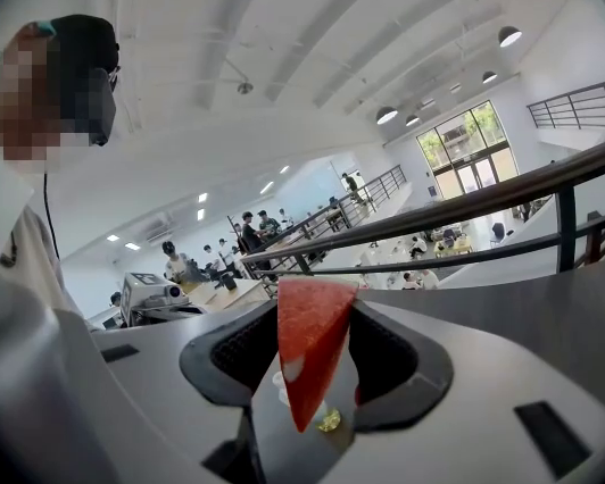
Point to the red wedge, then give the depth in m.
(x=313, y=332), 0.08 m
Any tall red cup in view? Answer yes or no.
No
